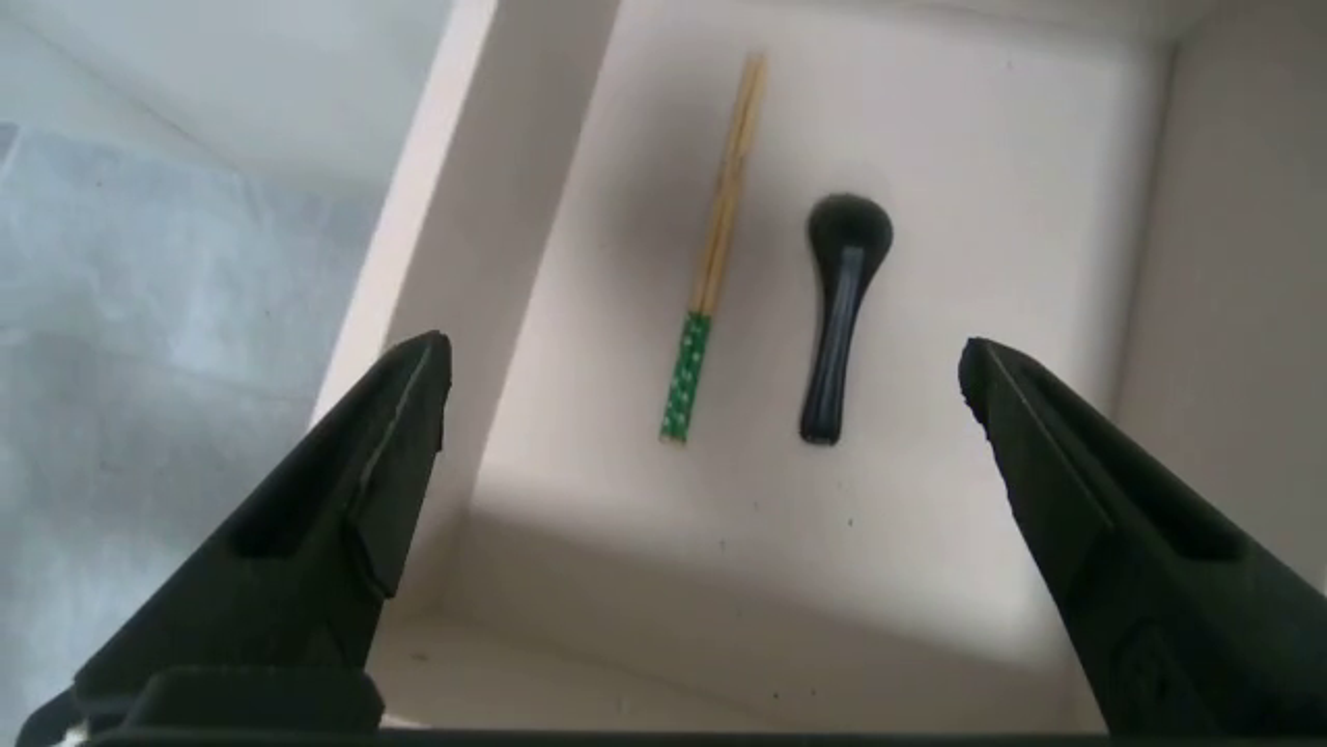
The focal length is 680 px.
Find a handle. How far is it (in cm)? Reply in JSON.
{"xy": [822, 411], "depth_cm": 35.1}
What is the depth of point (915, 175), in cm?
34.7
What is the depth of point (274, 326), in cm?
89.5
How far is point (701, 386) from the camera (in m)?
0.367
